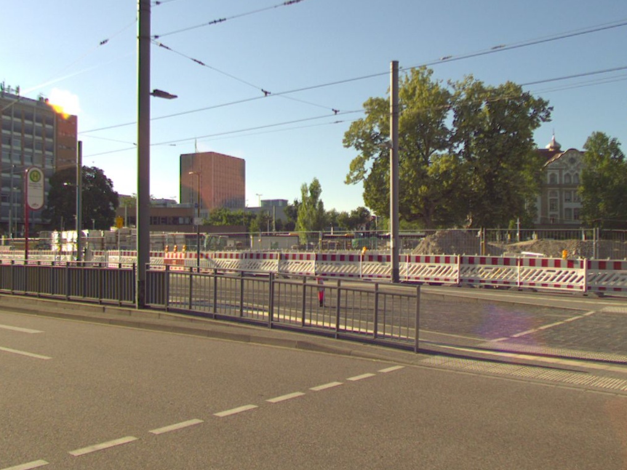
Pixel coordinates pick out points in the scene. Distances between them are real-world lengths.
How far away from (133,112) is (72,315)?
4.88 metres

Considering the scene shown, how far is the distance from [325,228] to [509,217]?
1943 cm

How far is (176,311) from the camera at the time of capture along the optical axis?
1355 cm

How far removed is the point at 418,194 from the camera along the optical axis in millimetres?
63269

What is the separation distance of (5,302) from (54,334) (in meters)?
5.44

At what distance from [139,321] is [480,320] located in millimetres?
7850

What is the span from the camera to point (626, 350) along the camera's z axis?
10.4 metres

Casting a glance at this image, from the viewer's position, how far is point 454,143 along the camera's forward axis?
65.5 m

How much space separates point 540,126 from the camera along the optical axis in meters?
67.0

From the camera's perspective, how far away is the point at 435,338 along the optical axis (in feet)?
38.8

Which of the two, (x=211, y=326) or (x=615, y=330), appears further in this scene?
(x=615, y=330)

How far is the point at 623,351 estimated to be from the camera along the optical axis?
33.5ft

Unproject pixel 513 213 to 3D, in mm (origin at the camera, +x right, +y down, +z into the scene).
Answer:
(21160, -2230, 66213)

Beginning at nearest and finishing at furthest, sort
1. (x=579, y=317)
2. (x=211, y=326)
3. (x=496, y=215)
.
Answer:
(x=211, y=326), (x=579, y=317), (x=496, y=215)

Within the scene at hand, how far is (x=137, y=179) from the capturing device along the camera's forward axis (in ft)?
42.2

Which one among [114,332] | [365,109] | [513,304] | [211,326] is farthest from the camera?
[365,109]

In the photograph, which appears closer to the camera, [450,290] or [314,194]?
[450,290]

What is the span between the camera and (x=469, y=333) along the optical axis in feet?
40.5

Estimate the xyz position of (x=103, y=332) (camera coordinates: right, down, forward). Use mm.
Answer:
(-4263, 1923, 12265)

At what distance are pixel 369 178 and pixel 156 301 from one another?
59316 millimetres

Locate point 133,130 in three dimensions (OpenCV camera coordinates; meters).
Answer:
(-3.82, -2.15, 12.80)

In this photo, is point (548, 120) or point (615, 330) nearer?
point (615, 330)

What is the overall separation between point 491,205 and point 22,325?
2273 inches
